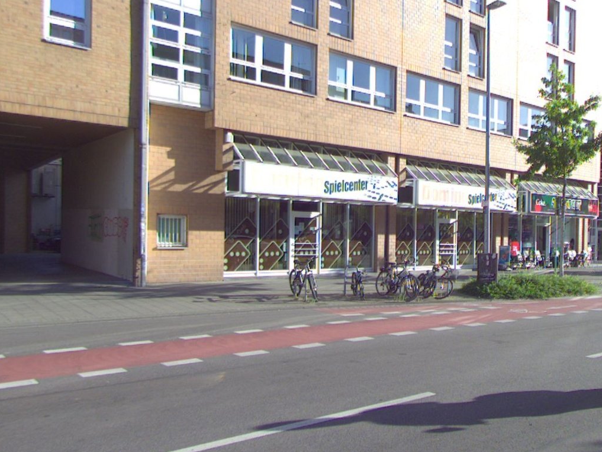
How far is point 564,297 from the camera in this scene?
54.6 feet

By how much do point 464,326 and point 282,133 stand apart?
36.6 feet

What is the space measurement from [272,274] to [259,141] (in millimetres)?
4410

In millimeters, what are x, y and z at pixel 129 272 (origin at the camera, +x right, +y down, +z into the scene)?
(-4890, 1303, 17545)

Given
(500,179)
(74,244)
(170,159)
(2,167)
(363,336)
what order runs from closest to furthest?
(363,336) → (170,159) → (74,244) → (500,179) → (2,167)

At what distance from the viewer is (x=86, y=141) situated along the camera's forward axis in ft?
69.6

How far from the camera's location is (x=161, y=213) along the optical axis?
18472 mm

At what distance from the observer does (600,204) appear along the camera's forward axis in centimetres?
3095

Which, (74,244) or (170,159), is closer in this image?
(170,159)

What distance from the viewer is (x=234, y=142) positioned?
1920cm

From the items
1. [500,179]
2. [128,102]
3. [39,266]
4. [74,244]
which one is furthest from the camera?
[500,179]

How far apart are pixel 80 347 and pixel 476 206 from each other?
64.9 ft

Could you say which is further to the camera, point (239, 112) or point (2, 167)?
point (2, 167)

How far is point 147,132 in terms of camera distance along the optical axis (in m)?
17.9

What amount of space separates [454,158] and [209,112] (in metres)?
11.2

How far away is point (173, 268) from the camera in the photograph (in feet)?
60.9

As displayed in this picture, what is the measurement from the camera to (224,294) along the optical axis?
1579cm

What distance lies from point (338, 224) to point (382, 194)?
6.67ft

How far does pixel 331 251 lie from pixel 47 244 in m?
18.8

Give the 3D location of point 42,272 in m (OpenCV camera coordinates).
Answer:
(-7.84, 1.38, 18.86)

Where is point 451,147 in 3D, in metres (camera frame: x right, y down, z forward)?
(6.49, -3.25, 24.76)

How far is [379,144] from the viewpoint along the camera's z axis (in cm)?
2240

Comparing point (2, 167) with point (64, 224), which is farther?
point (2, 167)
